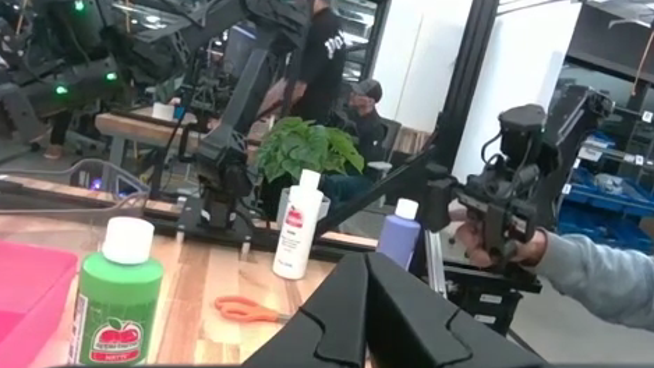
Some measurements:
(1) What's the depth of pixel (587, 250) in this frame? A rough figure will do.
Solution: 57 cm.
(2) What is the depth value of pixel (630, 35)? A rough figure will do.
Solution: Approximately 432 cm.
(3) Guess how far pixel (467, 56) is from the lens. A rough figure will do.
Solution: That's 79 cm.
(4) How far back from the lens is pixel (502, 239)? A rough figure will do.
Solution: Looks like 56 cm.
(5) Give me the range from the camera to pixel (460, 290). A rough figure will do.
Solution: Roughly 86 cm.
